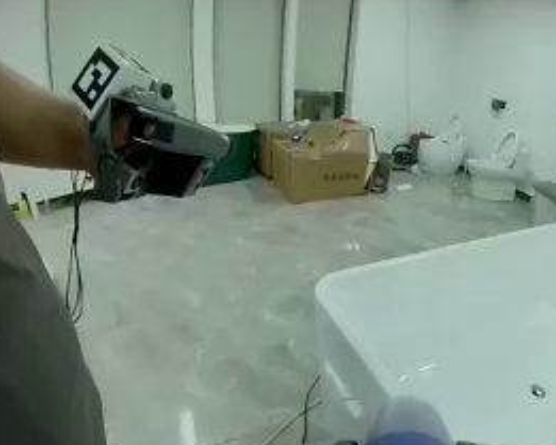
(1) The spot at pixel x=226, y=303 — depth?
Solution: Maybe 1.72 meters.
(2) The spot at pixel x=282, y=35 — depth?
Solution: Maybe 3.76 meters.
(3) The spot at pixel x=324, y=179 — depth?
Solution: Maybe 2.92 meters.
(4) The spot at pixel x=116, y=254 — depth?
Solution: Maybe 2.31 meters.
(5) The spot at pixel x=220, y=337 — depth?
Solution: Maybe 1.49 meters.
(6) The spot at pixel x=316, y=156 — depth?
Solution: Maybe 2.82 meters.
